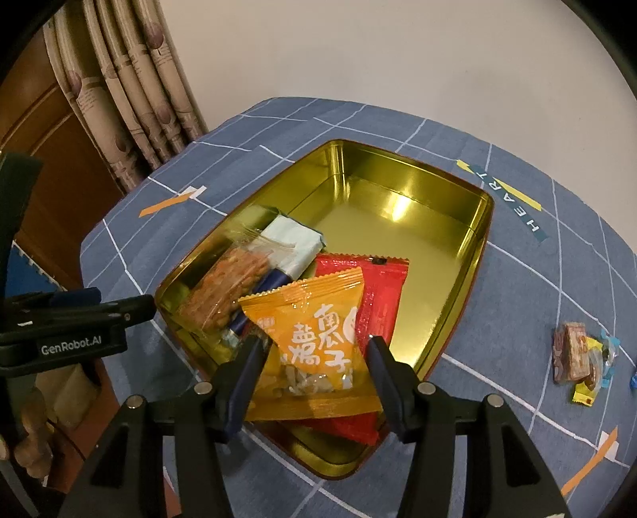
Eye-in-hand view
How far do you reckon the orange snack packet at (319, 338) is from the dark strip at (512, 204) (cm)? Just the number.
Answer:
29
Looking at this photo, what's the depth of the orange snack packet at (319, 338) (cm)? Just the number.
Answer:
11
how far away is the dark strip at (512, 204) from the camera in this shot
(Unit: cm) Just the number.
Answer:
22
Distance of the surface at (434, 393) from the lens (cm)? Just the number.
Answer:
7
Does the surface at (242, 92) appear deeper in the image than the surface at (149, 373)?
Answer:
Yep.
